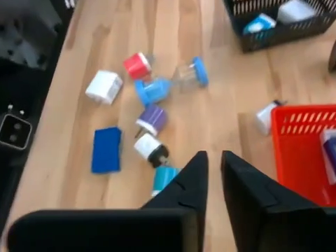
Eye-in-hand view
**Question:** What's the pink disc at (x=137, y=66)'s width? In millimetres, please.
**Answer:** I'd put it at 37 millimetres.

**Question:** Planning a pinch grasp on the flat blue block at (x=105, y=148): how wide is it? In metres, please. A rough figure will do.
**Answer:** Somewhere near 0.04 metres.

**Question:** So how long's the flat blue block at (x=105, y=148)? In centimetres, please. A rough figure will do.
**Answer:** 6 centimetres or so.

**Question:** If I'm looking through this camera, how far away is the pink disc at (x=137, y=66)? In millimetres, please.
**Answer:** Close to 354 millimetres.

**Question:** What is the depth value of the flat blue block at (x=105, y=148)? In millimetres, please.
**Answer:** About 309 millimetres.

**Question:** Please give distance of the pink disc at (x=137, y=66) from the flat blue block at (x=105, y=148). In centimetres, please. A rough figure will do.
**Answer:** It comes to 13 centimetres.

